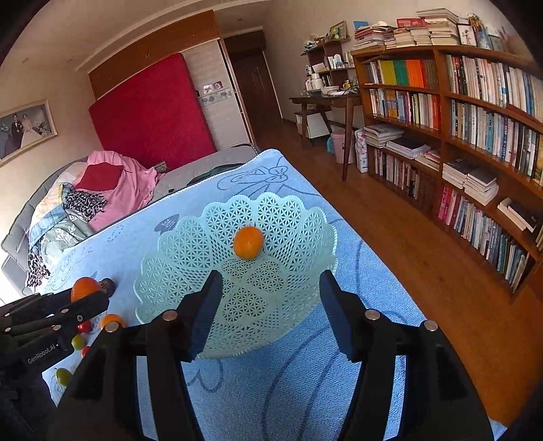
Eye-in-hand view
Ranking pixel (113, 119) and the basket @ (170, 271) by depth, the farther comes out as pixel (113, 119).
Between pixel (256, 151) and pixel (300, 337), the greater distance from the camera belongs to pixel (256, 151).
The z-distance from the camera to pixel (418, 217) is 1.167 m.
